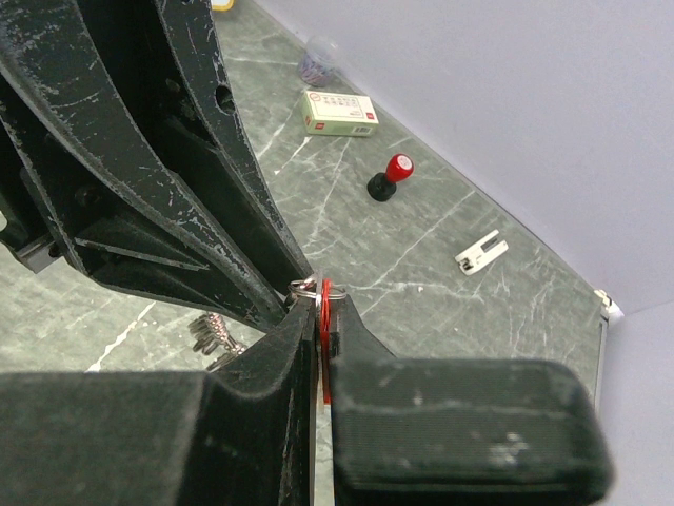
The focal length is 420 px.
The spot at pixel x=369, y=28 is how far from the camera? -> 66.3 cm
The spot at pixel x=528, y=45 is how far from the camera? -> 57.2 cm
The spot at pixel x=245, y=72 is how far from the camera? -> 62.0 cm
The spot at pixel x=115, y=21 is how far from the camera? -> 11.0 cm
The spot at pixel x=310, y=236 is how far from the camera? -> 54.6 cm
